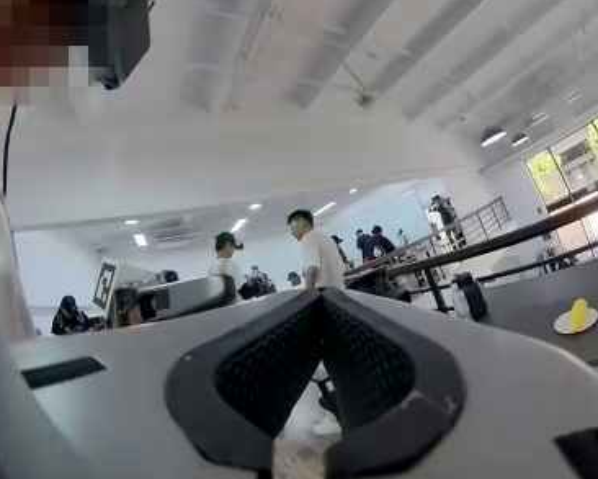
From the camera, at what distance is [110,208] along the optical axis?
2.293 m

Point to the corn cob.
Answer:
(580, 314)

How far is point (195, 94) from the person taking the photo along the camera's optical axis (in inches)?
96.71

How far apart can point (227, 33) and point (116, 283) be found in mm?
2510

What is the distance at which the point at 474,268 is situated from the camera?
14.261 feet

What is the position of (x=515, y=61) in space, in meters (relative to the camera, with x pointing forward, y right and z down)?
(2.857, 4.172, -3.139)

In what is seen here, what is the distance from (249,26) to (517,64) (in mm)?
5207

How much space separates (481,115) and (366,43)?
4.239 metres

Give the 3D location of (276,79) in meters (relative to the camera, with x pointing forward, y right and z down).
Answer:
(2.666, -0.321, -1.962)

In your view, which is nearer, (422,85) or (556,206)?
(422,85)

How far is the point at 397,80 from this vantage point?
3.108m

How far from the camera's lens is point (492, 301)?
113.7 centimetres

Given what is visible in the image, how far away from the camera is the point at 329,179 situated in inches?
134.45

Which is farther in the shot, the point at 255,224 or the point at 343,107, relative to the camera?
the point at 255,224

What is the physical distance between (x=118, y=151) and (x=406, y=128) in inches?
190.62

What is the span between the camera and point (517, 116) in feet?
14.305

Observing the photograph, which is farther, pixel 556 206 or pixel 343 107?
pixel 556 206

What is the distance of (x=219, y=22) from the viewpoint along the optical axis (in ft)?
5.346
